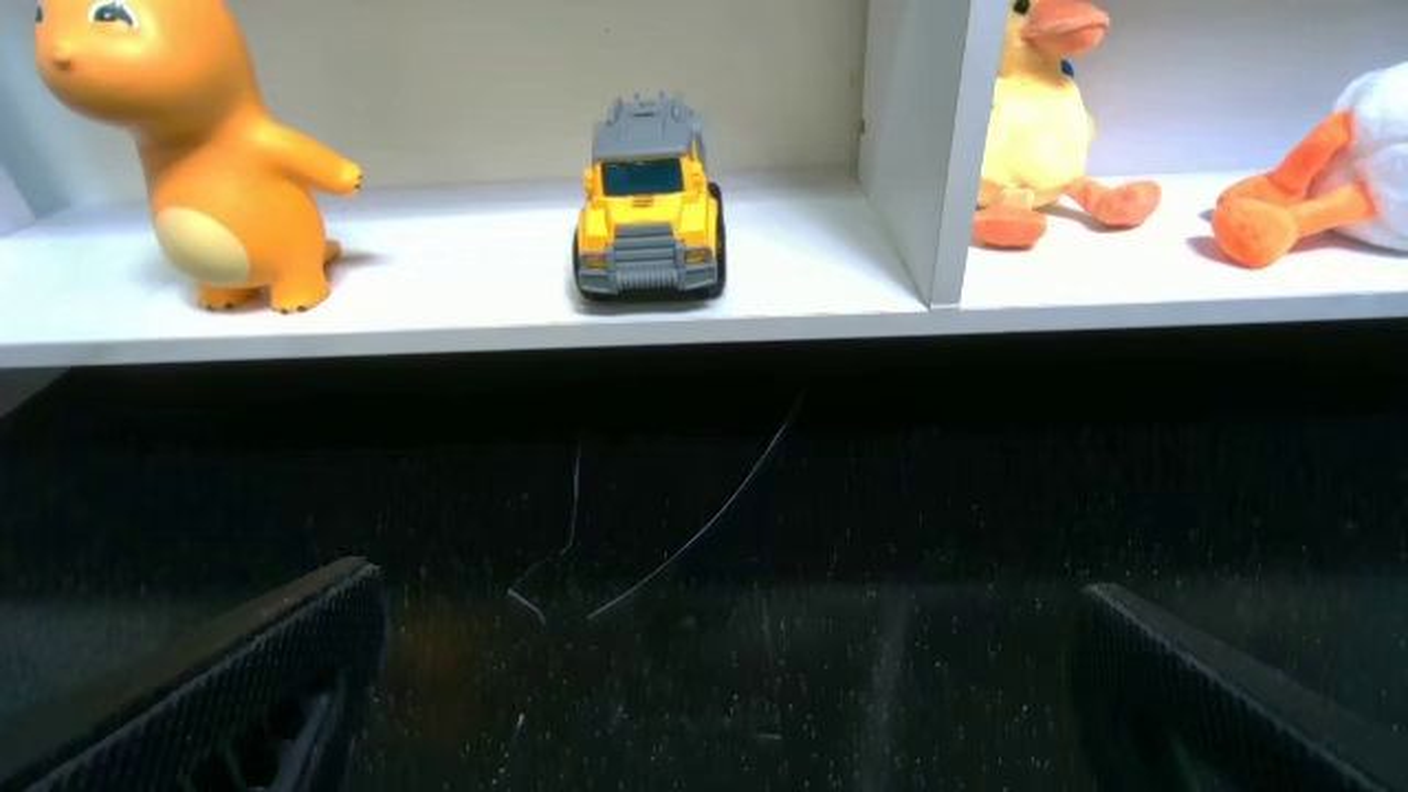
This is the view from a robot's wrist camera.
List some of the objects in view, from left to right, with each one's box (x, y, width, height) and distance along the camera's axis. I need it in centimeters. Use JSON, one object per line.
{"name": "orange dinosaur figure", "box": [35, 0, 328, 312], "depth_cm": 28.7}
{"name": "yellow toy truck", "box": [572, 95, 154, 206], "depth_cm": 27.7}
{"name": "yellow plush duck", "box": [975, 0, 187, 249], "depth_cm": 32.6}
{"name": "white plush toy", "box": [1212, 64, 196, 204], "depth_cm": 29.1}

